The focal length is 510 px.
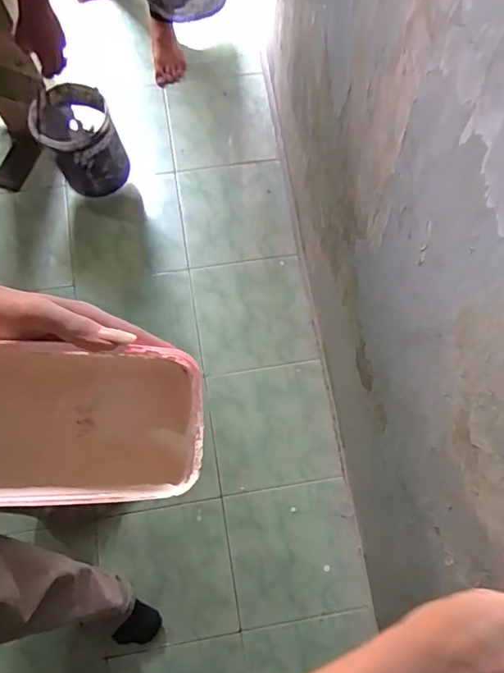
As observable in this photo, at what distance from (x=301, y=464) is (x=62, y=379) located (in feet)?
2.822

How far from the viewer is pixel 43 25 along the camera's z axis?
3.284 feet

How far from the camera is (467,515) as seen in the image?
559 mm

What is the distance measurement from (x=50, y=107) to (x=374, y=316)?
96.1 cm

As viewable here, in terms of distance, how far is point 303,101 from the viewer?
123.9cm

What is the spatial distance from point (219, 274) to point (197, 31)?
142.2cm

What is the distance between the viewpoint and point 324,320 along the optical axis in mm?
1285

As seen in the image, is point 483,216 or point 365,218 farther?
point 365,218

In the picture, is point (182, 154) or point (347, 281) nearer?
point (347, 281)

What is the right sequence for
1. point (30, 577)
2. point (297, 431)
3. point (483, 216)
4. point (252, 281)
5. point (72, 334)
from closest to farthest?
point (72, 334)
point (483, 216)
point (30, 577)
point (297, 431)
point (252, 281)

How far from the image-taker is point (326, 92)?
3.427ft

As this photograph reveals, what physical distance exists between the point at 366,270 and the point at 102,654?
0.981 m

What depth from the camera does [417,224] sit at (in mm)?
626

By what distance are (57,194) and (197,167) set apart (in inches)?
14.79

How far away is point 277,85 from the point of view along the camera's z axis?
1.413 meters

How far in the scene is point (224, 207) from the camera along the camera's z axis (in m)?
1.426

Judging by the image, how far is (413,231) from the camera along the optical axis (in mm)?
643

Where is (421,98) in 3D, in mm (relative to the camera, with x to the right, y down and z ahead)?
(183, -254, 565)

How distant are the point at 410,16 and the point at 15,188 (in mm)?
1148

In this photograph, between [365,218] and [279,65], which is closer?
[365,218]

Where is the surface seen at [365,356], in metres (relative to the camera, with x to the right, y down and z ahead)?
(0.209, 0.039, 0.925)

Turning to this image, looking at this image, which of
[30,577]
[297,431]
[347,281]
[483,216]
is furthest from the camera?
[297,431]

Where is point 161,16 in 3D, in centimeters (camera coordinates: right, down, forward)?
(-24.4, -86.2, 147.9)
